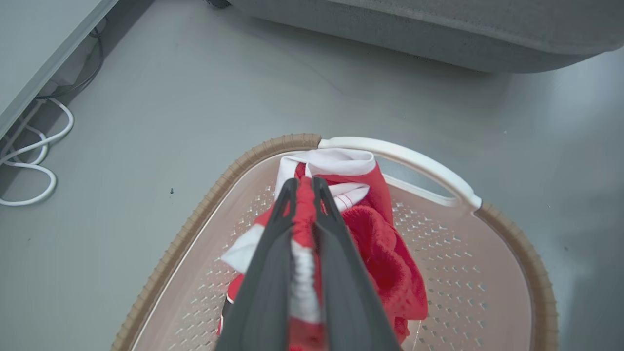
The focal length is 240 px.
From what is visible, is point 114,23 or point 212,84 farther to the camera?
point 114,23

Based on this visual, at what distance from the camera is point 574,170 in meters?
0.306

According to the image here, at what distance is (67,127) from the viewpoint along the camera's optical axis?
418 millimetres

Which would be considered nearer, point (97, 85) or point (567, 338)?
point (567, 338)

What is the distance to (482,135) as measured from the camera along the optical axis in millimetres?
337

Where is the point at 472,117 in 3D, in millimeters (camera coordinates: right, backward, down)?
(239, -348, -77)

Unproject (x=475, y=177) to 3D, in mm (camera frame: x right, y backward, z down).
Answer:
(222, -317, 12)

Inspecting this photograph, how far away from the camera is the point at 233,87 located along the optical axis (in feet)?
1.383

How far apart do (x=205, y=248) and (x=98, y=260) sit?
26.3cm

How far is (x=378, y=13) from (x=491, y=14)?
115mm

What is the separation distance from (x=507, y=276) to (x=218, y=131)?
39.5 cm

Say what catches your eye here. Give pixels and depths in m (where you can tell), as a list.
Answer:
- basket (243,161)
- red garment (385,243)
- white handle (414,158): 0.145 m

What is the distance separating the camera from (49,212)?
36.7 cm

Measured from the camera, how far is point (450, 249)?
0.628ft

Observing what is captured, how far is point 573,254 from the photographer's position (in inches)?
10.73

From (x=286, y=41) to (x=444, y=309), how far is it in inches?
18.48

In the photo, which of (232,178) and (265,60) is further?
(265,60)

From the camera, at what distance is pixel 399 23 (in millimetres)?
276
